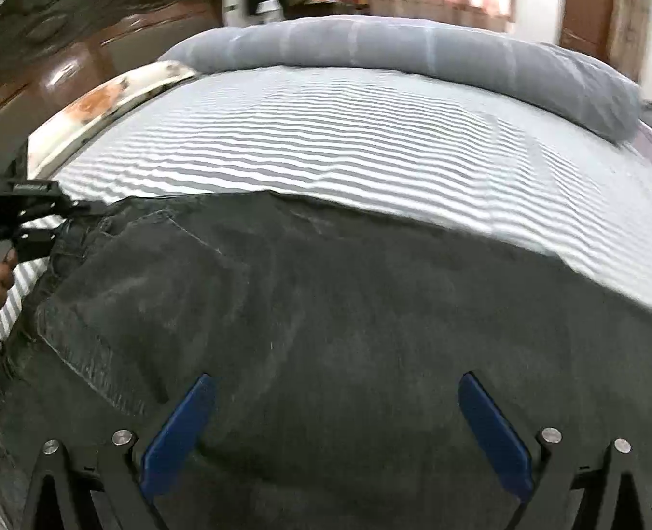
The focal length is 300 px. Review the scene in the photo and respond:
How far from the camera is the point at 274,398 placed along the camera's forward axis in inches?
5.56

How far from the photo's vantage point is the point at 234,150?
0.33 m

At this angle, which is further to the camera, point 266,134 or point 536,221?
point 266,134

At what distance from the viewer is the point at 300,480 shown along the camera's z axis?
111 millimetres

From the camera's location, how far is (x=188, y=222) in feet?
0.79

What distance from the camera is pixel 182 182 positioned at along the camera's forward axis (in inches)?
11.56

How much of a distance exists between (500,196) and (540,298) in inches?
4.96

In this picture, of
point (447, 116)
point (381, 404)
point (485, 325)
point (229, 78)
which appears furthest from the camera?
point (229, 78)

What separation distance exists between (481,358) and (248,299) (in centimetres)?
14.7

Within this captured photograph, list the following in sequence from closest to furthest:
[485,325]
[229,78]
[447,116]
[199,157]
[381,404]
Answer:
[381,404] < [485,325] < [199,157] < [447,116] < [229,78]

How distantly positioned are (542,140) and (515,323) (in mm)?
407

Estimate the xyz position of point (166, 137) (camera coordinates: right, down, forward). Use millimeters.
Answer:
(-257, -208, 397)

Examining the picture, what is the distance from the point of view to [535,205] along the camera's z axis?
0.25 m

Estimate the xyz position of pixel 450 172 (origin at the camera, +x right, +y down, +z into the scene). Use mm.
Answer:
(130, -100, 282)

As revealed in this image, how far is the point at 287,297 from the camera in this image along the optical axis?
18.3 centimetres

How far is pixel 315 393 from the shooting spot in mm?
144

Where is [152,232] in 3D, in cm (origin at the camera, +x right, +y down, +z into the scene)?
(-15.7, -3.2, 23.6)

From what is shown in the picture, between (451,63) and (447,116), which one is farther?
(451,63)

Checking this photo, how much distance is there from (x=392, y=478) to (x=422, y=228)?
175 mm

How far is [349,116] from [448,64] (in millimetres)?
407

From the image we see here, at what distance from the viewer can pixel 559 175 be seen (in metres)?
0.29

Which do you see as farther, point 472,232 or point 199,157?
point 199,157

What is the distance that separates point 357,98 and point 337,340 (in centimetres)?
42.9
